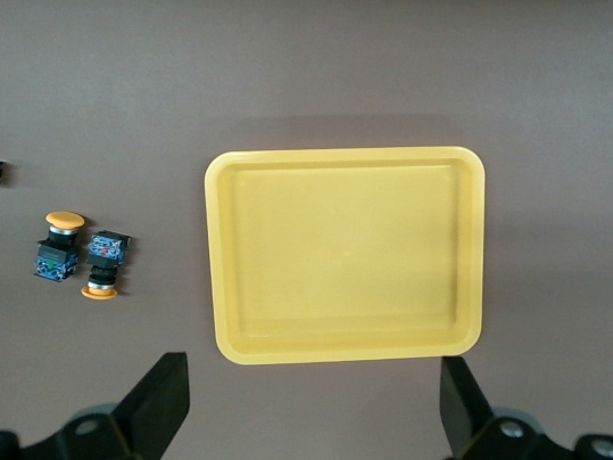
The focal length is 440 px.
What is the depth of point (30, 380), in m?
0.569
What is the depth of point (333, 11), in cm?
52.5
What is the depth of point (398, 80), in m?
0.539
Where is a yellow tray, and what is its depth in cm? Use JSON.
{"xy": [347, 251], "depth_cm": 56.5}
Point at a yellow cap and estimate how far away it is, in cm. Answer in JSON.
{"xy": [64, 221], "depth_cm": 51.6}
